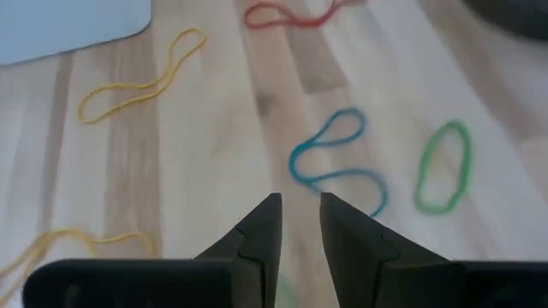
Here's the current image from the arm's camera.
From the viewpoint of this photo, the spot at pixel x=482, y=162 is 20 cm away.
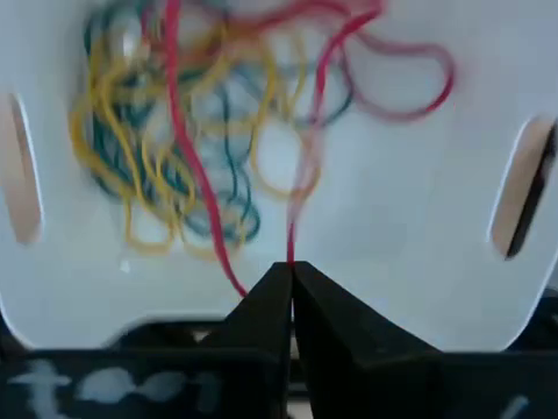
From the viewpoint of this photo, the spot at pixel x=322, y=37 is 18 cm away.
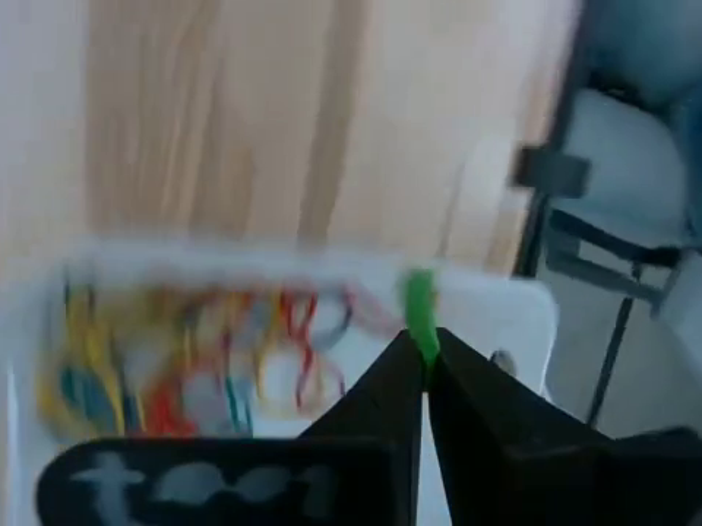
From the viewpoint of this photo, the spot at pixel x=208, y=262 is 21 cm away.
